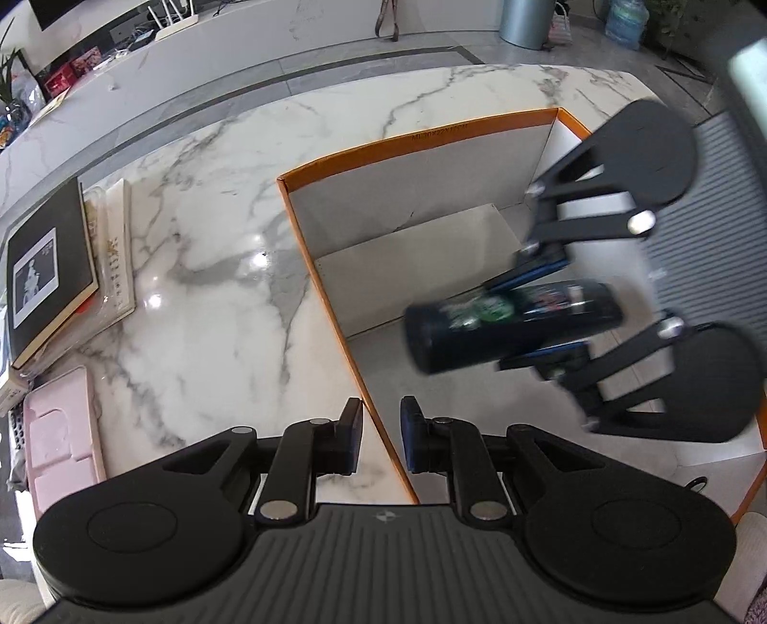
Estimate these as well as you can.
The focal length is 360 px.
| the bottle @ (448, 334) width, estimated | 33 millimeters |
